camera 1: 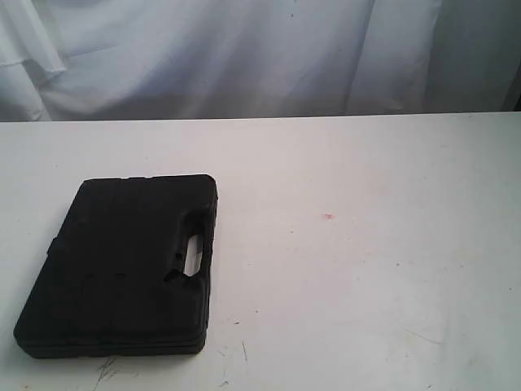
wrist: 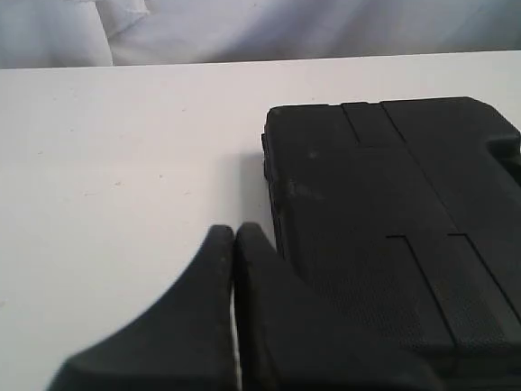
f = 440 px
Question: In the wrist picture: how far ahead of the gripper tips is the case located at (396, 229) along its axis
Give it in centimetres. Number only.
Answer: 14.5

